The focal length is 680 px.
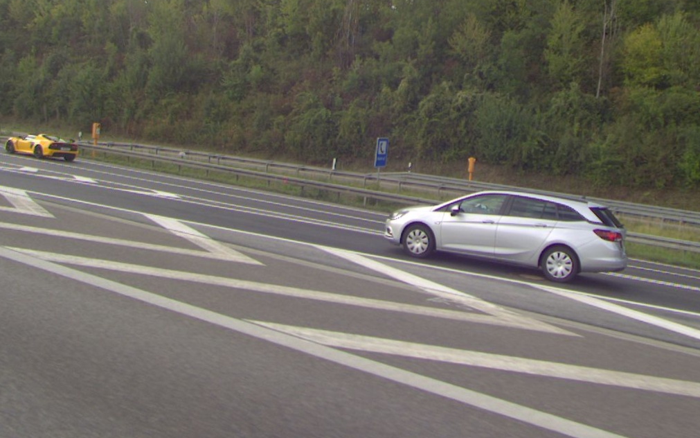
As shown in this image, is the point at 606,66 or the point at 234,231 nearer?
the point at 234,231

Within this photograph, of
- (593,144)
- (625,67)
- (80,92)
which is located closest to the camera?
(593,144)

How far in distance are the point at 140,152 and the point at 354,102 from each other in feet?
51.4

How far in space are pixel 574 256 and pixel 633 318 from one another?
8.22 feet

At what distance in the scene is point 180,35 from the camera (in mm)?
64202

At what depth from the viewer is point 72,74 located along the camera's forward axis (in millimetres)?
63683

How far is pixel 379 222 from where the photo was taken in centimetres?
2161

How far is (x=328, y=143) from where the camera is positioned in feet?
161

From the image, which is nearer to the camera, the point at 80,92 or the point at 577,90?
the point at 577,90

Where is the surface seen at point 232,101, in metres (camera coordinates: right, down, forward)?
(-9.45, -9.17, 55.30)

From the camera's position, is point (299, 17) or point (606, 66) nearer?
point (606, 66)

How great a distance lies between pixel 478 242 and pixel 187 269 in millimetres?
5798

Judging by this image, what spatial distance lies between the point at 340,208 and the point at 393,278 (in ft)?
49.0

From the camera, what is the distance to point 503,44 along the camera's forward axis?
152 feet

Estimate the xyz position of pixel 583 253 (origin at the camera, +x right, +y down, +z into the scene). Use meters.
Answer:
(4.04, 0.57, 11.71)

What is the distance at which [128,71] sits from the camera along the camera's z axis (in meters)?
62.8

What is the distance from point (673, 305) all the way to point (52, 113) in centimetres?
6339

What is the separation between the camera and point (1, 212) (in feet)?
39.6

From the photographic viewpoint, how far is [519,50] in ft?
153

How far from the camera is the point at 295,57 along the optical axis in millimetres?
60949

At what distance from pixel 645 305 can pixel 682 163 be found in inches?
1280

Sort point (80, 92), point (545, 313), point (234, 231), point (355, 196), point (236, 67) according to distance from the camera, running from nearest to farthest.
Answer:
point (545, 313)
point (234, 231)
point (355, 196)
point (236, 67)
point (80, 92)

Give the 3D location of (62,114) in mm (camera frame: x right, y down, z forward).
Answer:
(-26298, -9271, 63396)
